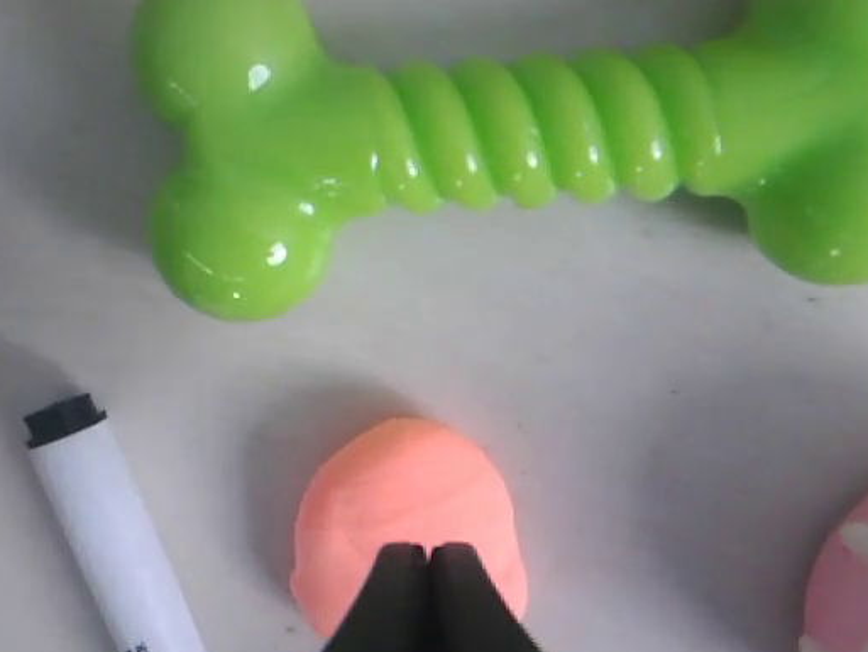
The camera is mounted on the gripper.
the green ribbed toy side relative to gripper (left/right): right
end effector approach distance the green ribbed toy: 3.4 cm
Tool tip up/down in camera frame to the green ribbed toy: up
